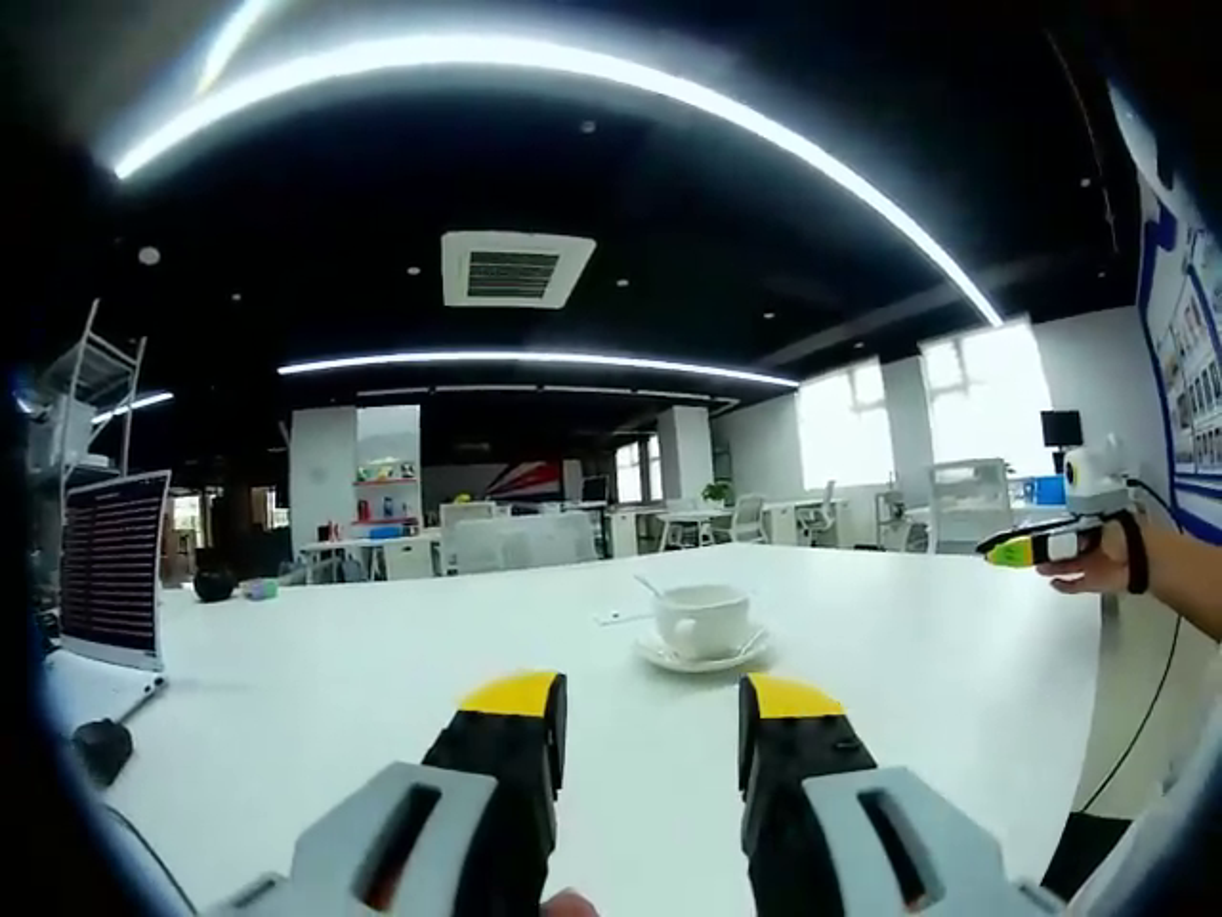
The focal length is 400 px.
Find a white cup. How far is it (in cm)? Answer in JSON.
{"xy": [701, 619], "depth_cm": 35.2}
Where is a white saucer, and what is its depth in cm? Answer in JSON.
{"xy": [652, 648], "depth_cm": 38.8}
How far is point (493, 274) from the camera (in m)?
2.21
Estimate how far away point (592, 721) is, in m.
0.29
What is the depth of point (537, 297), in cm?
260.5
